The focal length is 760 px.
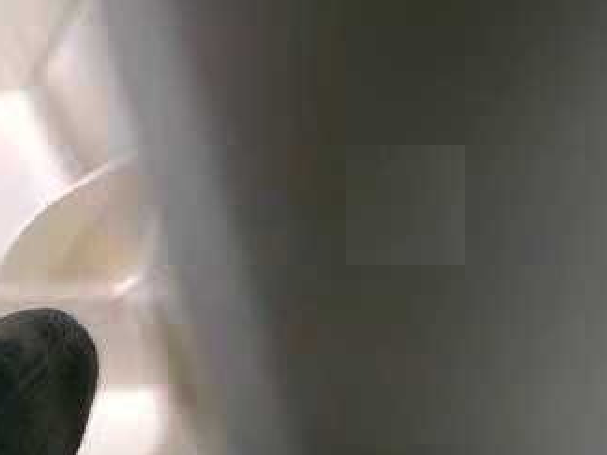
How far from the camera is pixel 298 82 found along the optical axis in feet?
0.28

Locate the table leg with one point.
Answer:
(412, 217)

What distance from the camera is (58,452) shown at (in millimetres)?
73

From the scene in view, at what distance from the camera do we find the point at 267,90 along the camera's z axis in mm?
92

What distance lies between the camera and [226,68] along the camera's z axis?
97 mm
